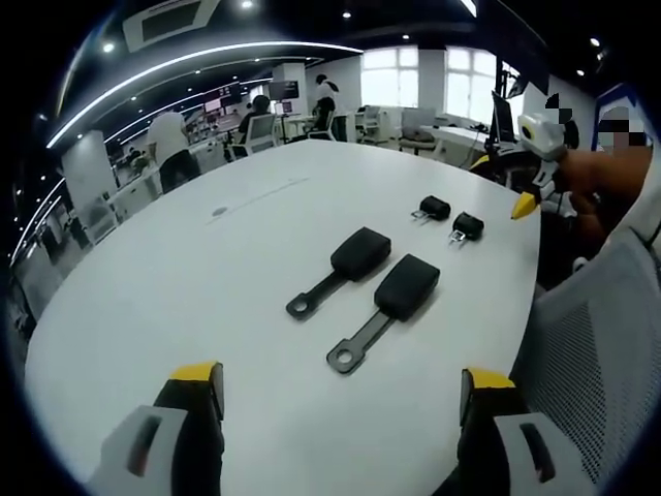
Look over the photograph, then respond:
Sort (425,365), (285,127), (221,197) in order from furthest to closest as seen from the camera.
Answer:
(285,127) > (221,197) > (425,365)

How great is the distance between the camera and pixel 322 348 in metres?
0.200

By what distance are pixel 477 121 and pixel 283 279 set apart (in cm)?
470.4

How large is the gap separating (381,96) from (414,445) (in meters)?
5.240

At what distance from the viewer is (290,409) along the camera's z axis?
15.5 centimetres

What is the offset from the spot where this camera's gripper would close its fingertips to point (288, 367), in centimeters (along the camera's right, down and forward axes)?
(-5.0, 3.7, 7.0)

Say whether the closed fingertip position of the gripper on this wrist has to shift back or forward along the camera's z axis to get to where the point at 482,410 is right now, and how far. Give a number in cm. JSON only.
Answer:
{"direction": "back", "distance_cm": 5.9}

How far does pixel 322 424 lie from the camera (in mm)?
146

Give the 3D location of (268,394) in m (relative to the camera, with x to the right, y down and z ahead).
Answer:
(-0.063, 0.115, 0.165)

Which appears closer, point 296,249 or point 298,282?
point 298,282

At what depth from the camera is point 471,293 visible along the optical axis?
0.774ft

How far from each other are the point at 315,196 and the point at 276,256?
0.192 meters

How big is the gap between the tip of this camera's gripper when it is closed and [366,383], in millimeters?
76

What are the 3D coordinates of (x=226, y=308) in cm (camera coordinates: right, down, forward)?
(-13.4, 5.2, 23.6)

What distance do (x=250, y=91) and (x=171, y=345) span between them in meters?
5.123

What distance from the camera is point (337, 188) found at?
1.528ft

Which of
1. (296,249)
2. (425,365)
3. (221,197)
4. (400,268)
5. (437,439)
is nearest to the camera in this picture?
(437,439)

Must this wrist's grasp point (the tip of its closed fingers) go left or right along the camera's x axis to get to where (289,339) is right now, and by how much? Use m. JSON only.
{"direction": "left", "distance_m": 0.052}

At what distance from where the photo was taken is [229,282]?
26.6 cm

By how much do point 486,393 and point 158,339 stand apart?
31.9 cm

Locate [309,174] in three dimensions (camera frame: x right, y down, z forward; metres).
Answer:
(-0.078, -0.245, 0.553)

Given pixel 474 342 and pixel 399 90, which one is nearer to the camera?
pixel 474 342

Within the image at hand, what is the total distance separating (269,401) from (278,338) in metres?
0.067

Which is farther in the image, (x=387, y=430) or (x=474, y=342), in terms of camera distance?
(x=474, y=342)

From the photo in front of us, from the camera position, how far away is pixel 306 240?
32.7cm

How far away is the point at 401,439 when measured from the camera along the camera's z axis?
0.131m

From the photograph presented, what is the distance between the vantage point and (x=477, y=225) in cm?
31.4
